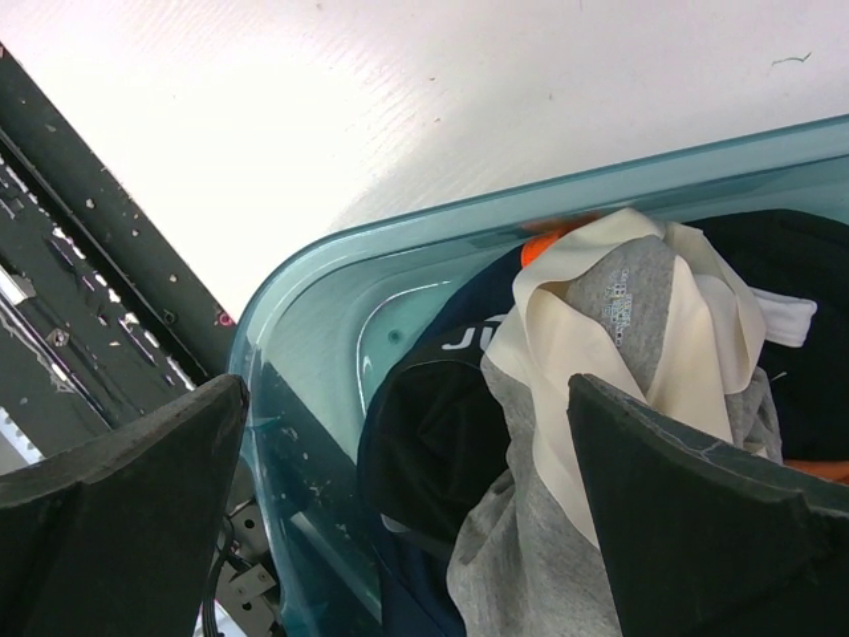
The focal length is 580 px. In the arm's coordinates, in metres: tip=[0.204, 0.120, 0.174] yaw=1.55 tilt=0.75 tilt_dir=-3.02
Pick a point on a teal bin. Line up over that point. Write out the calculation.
Teal bin: pixel (297, 345)
Spot straight below the gripper: (443, 313)
Error right in the picture ~ -0.086 m
Error up in the picture ~ -0.026 m
Picture right, in the arm's axes = (cos(yaw), sin(yaw)) = (cos(1.55), sin(1.55)) = (0.021, 1.000)
Picture up, in the arm's axes = (-sin(yaw), cos(yaw)) = (-1.000, 0.021)
Move = error right * picture right + error up * picture up = -0.086 * (0.021, 1.000) + (-0.026) * (-1.000, 0.021) = (0.024, -0.087) m
Goal = tip + move = (0.204, 0.120) + (0.024, -0.087) = (0.228, 0.033) m
Length of the move = sqrt(0.024**2 + (-0.087)**2) = 0.090 m
Lined up already (within 0.02 m)? 0.090 >= 0.02, so no
